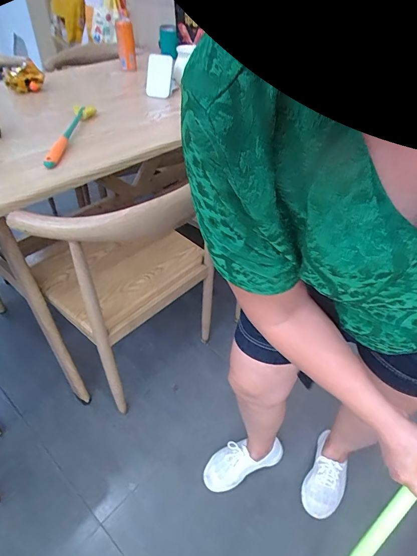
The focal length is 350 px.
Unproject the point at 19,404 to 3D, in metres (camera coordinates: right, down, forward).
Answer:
(-0.596, 0.400, 1.105)

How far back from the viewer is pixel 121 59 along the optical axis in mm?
1124

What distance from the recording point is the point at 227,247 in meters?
0.310

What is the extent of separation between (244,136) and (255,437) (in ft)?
2.769

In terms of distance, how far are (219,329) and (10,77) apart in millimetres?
996

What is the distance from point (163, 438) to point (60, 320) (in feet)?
1.549

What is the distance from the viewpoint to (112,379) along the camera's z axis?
3.000 ft

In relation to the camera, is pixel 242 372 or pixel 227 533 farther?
pixel 227 533

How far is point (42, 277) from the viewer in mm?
924

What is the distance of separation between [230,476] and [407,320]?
30.19 inches

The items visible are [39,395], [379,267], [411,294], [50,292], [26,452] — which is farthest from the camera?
[39,395]

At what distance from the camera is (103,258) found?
0.983 m

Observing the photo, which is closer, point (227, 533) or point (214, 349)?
point (227, 533)

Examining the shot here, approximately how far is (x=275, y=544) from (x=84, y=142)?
1.074m

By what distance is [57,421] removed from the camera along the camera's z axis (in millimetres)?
1057

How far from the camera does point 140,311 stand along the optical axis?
892 mm

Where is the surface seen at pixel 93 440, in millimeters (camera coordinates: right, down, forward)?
(-339, 478, 1031)

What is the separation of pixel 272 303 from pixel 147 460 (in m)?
0.829

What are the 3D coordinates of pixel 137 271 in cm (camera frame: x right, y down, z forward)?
(-19.4, -1.7, 95.2)

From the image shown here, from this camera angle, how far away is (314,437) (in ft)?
3.405

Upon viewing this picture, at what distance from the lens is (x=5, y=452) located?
0.991 meters

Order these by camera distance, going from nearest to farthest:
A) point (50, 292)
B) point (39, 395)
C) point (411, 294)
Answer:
point (411, 294)
point (50, 292)
point (39, 395)

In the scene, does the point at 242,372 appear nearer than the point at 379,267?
No
